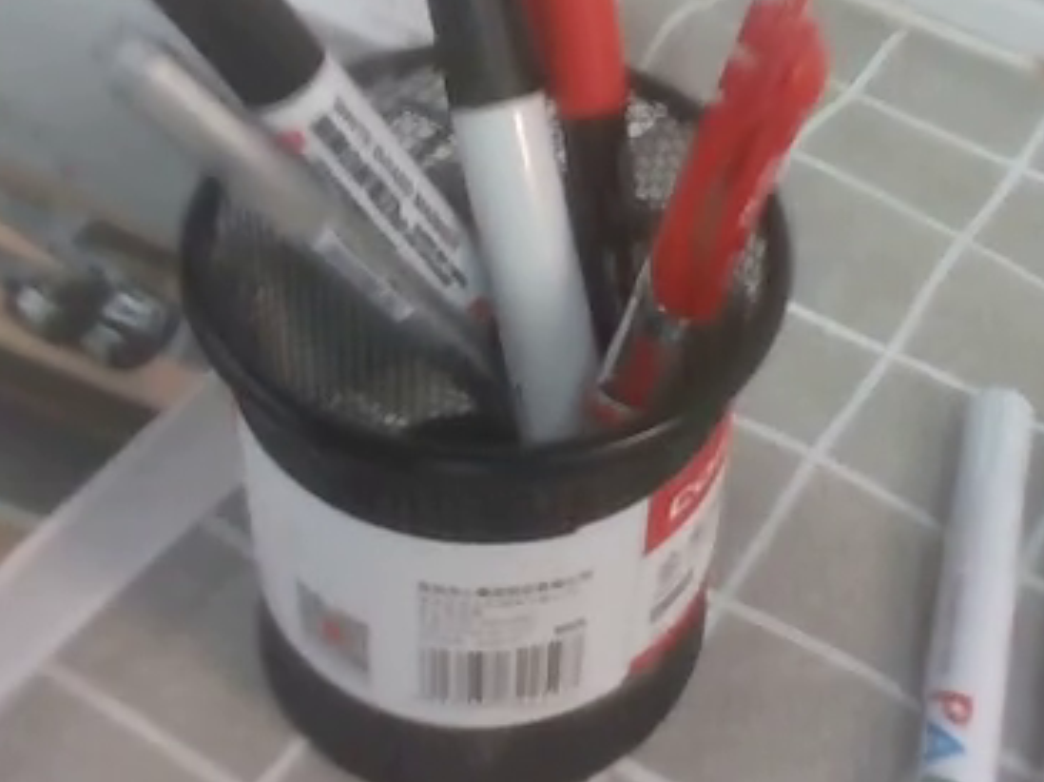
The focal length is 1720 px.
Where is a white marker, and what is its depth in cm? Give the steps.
Position in the image: (976, 635)
Endpoints: (934, 631), (1007, 642)
Apparent size = sqrt((1007 - 934)**2 + (642 - 631)**2) = 74 px
Physical size ~ 1.4 cm
Depth = focal length * physical size / apparent size = 1720 * 1.4 / 74 = 32.5 cm
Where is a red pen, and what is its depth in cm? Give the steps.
Position in the image: (774, 78)
Endpoints: (680, 177), (759, 210)
Apparent size = sqrt((759 - 680)**2 + (210 - 177)**2) = 86 px
Physical size ~ 1.4 cm
Depth = focal length * physical size / apparent size = 1720 * 1.4 / 86 = 28.0 cm
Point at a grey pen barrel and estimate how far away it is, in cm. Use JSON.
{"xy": [158, 87], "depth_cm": 24.2}
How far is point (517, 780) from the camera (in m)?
0.296
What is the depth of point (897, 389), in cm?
37.8
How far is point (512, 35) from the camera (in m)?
0.275
